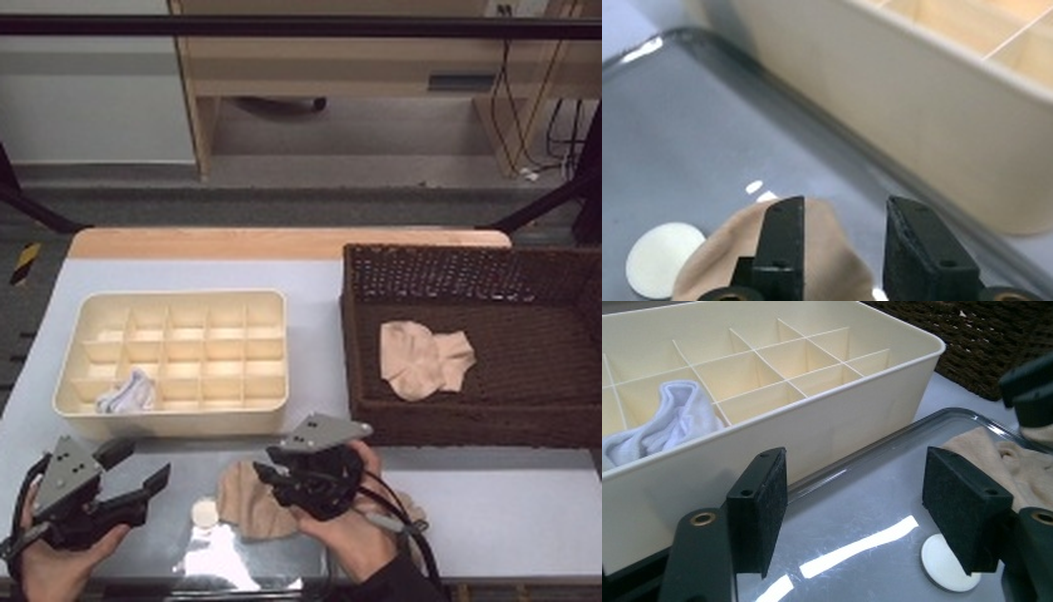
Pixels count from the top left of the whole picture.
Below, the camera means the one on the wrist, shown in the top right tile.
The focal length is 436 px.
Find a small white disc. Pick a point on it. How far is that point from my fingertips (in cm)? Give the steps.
Where the fingertips would meet: at (843, 237), depth ≈ 11.2 cm
Small white disc: at (665, 259), depth ≈ 18.0 cm
Forward = object depth - fingertip depth = 18.0 - 11.2 = 6.8 cm
Right of the fingertips ≈ -6.8 cm
Down from the fingertips ≈ 1.4 cm
Straight-line distance = √(forward² + right² + down²) = √(6.8² + (-6.8)² + 1.4²) = 9.7 cm
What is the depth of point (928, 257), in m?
0.074
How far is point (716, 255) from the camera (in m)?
0.147
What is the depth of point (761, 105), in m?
0.236
